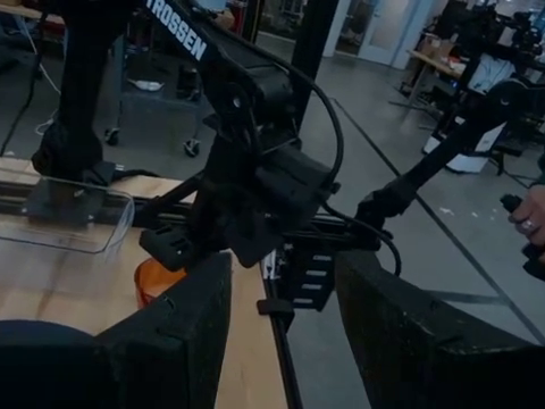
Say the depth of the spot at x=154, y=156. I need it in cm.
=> I'd estimate 266.5 centimetres.
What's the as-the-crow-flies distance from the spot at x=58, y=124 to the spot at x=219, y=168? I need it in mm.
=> The distance is about 327 millimetres.
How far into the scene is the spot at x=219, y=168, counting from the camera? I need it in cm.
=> I'd say 39.7 centimetres.
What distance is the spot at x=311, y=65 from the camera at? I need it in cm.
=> 56.8 centimetres, roughly.
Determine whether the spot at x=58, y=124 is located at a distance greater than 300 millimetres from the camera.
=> yes
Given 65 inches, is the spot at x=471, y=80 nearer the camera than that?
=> no
